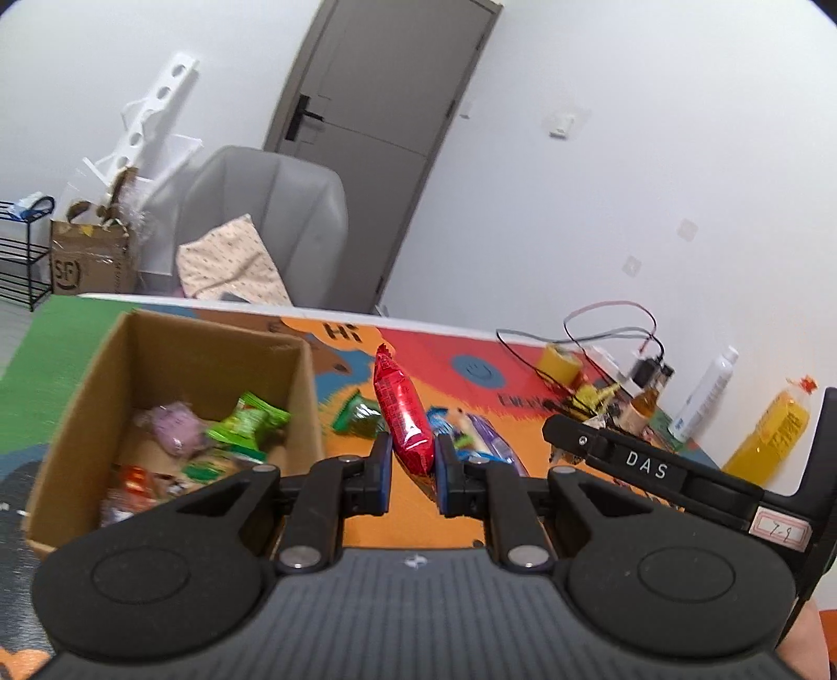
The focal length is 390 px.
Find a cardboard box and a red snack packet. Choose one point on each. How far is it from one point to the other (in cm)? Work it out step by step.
Cardboard box: pixel (152, 360), depth ≈ 26.4 cm
Red snack packet: pixel (402, 409), depth ≈ 15.2 cm
Gap in the image plane ≈ 20.8 cm
Depth gap = 26.4 - 15.2 = 11.2 cm
Distance = √(gap in the image plane² + depth gap²) = √(20.8² + 11.2²) = 23.6 cm
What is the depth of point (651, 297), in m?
0.905
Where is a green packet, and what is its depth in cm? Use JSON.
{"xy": [254, 419], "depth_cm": 28.3}
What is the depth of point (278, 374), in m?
0.308
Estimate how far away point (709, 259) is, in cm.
75.4
